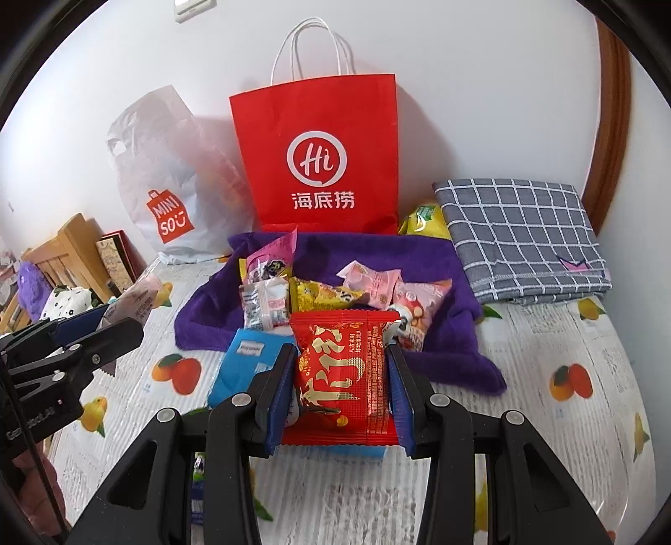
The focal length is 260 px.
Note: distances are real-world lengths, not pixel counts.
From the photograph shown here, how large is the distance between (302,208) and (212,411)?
1.166 ft

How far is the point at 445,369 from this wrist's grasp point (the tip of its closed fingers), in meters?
0.144

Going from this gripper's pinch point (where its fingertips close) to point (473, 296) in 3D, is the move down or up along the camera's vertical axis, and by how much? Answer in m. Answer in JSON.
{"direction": "up", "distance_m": 0.023}

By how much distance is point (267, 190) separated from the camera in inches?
14.44

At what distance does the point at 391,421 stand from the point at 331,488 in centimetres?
14.9

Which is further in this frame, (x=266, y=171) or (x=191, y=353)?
(x=266, y=171)

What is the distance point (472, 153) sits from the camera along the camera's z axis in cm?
37.7

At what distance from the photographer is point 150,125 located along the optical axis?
238 millimetres

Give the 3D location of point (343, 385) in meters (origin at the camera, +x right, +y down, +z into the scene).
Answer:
(0.001, 0.039, 0.096)

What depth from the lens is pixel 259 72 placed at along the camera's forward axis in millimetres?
308

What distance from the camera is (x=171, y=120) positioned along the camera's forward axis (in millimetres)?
262

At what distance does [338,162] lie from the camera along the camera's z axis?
32.2 centimetres

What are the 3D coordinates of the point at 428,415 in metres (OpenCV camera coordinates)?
(0.028, 0.041, 0.071)

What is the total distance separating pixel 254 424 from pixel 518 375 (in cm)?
28.3

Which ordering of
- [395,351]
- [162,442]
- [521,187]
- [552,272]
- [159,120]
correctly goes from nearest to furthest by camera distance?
[162,442]
[395,351]
[159,120]
[552,272]
[521,187]

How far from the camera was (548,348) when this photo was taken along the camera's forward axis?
24.3 cm

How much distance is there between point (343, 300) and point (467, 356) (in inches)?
5.75

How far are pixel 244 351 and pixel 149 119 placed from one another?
35.0 cm

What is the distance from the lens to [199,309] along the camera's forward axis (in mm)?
295

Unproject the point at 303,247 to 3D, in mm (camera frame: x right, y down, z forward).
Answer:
(-61, -61, 408)

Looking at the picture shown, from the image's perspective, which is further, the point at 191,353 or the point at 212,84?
the point at 212,84

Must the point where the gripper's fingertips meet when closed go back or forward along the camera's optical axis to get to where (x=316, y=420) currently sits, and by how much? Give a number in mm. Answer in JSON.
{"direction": "back", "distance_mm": 37}

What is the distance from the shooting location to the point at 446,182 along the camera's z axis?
0.395 metres

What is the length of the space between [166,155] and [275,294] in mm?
269

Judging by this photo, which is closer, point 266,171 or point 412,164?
point 266,171

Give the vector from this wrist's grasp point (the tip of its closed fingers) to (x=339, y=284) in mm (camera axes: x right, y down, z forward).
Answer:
(-4, -38, 226)

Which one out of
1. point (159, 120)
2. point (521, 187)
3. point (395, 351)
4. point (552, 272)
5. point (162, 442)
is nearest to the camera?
point (162, 442)
